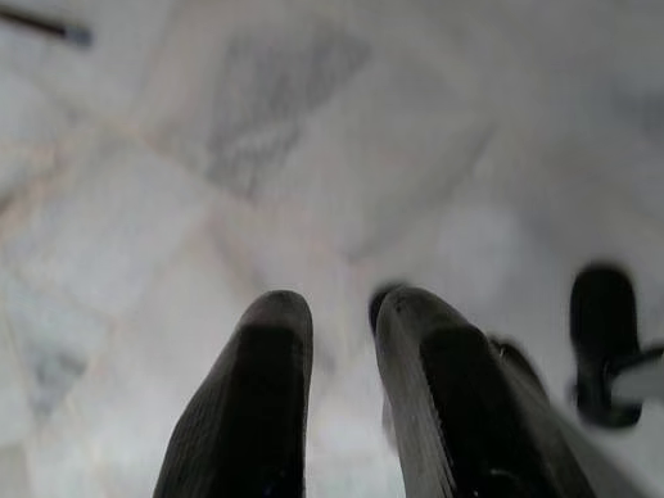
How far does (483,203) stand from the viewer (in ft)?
2.167

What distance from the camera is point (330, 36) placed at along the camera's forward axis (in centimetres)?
68.6

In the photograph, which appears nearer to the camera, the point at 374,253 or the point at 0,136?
the point at 374,253

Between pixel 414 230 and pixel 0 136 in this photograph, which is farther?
pixel 0 136

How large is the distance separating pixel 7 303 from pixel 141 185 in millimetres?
264

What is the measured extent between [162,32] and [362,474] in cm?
65.1

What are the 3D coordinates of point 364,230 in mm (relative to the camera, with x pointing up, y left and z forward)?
(23, -41, 671)

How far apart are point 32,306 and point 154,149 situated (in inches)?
11.13

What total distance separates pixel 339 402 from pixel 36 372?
0.432 m

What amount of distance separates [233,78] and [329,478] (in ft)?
1.766

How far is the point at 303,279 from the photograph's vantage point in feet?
2.219

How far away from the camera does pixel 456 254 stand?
660 mm

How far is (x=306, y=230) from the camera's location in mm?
678

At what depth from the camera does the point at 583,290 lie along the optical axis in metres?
0.638

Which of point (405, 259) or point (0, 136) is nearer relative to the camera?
point (405, 259)

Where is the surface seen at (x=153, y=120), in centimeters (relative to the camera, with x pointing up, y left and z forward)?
(17.6, 24.4, 70.8)

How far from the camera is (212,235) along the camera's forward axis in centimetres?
69.0

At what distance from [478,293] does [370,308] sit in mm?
135

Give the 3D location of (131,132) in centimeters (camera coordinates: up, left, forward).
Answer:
(16.0, 27.6, 71.2)

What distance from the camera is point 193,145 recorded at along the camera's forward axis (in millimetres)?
697

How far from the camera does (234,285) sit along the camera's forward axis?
0.685 m
